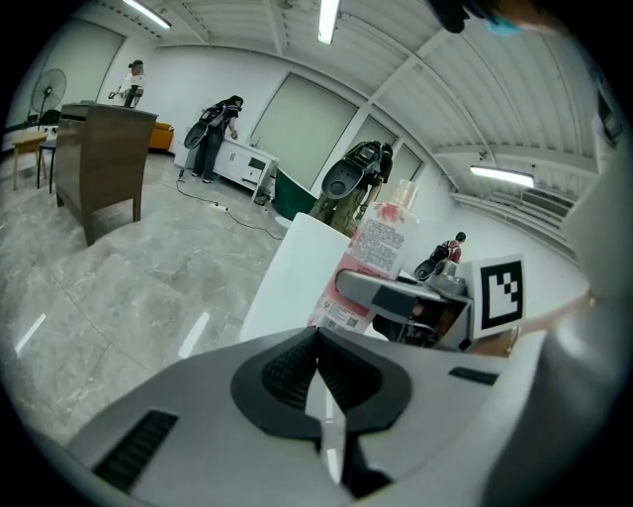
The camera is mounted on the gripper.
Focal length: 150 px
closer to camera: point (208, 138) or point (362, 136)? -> Point (208, 138).
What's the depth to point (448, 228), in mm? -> 3131mm.
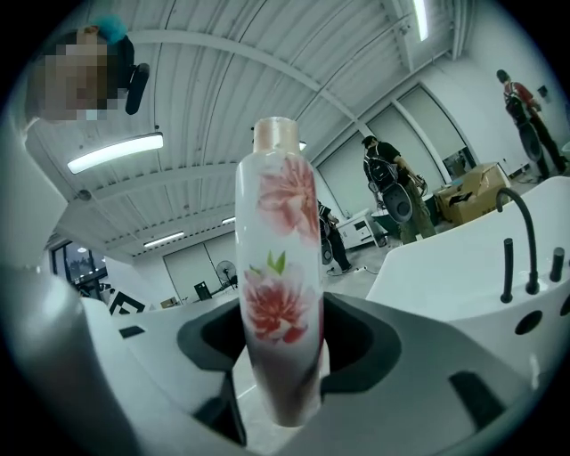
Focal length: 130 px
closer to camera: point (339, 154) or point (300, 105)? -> Point (300, 105).
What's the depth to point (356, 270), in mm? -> 2198mm.
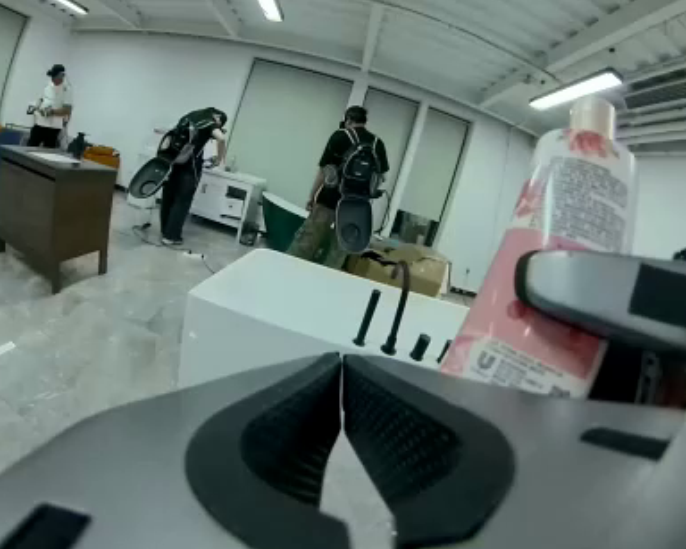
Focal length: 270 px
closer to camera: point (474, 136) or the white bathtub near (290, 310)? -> The white bathtub near (290, 310).
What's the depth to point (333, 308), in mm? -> 1117mm.
